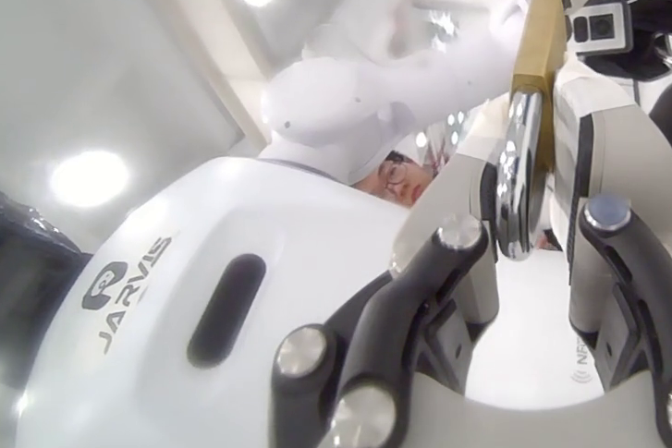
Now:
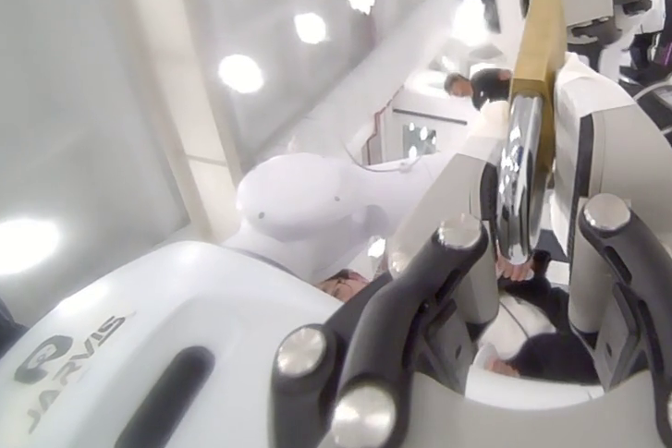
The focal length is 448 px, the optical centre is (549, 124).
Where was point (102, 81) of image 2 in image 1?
[126, 13]
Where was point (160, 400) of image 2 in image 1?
[221, 305]
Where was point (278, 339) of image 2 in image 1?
[321, 238]
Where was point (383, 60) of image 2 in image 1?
out of view
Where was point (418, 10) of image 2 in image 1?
out of view
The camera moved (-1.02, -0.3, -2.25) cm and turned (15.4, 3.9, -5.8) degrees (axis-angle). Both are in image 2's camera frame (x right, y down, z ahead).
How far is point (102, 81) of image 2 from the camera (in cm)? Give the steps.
Same point in image 1: (126, 13)
Lens distortion: too large to triangulate
Depth ≈ 320.4 cm
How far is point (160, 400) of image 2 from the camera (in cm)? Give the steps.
Same point in image 1: (221, 305)
Lens distortion: too large to triangulate
Depth ≈ 23.6 cm
